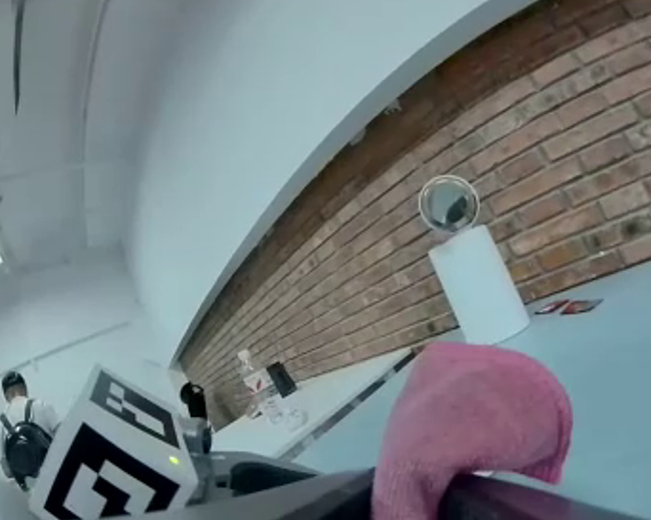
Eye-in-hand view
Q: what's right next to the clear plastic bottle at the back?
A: A black rectangular object is next to the bottle.
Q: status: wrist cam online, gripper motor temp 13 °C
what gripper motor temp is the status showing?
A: The gripper motor temp is 13 °C.
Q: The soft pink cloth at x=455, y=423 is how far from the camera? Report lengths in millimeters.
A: 73 mm.
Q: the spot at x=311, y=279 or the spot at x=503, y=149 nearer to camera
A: The spot at x=503, y=149.
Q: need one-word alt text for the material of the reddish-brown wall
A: Brick
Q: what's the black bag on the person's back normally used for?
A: carrying belongings
